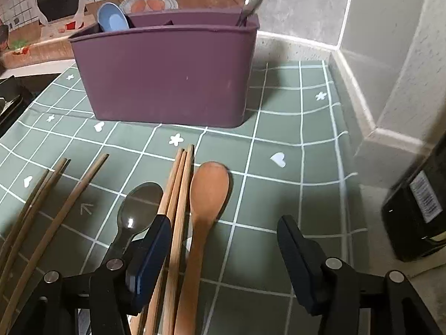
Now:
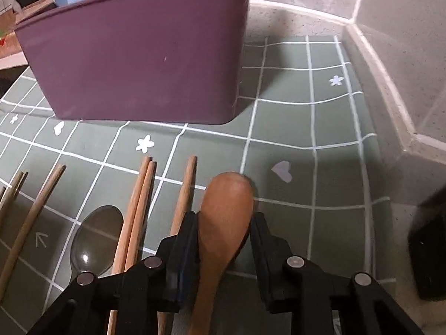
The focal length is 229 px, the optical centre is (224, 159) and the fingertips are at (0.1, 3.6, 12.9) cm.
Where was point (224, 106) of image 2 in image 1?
[236, 116]
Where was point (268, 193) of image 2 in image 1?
[268, 174]
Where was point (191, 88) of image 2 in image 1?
[212, 100]
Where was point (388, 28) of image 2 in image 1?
[364, 51]
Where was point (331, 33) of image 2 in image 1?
[319, 58]
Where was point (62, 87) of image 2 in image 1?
[104, 94]
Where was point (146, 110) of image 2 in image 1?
[174, 116]
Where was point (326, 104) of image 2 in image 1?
[312, 113]
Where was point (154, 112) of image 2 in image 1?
[181, 118]
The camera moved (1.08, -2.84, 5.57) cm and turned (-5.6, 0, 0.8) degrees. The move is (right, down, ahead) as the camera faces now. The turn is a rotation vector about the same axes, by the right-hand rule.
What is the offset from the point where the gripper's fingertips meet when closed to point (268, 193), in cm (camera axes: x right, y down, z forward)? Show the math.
Same point in image 1: (268, 174)
Lens distortion: small
With the camera's turn undone = (268, 174) rotated by (5.6, 0, -0.8) degrees = (268, 151)
Shift in y = 151 - 193 = -42 px
Pixels from centre = 151 - 159 = -8 px
Depth = (focal length * move down - pixels from centre * move ahead) / shift = (229 * (-2.84) - (-8) * 5.57) / (-42) = (-650.36 - (-44.56)) / (-42) = -605.8 / (-42) = 14.4 cm
Right of the camera = (x - centre x) * depth / focal length = (268 - 224) * 14.4 / 229 = 2.8 cm
Down from the camera = (y - centre y) * depth / focal length = (193 - 159) * 14.4 / 229 = 2.1 cm
From the fingertips = (right, down, depth) - fingertips = (2.8, 2.1, 14.4) - (0.1, 3.6, 12.9) = (2.7, -1.5, 1.5) cm
Would closing now pinch that exact spot? no
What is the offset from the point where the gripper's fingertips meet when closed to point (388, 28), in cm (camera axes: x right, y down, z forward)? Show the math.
Same point in image 1: (364, 51)
Lens distortion: too large to triangulate
Depth ≈ 13.7 cm
Right of the camera ≈ 14.4 cm
Down from the camera ≈ -11.5 cm
From the fingertips = (right, down, depth) - fingertips = (14.4, -11.5, 13.7) - (0.1, 3.6, 12.9) = (14.3, -15.1, 0.8) cm
Would closing now pinch that exact spot? no
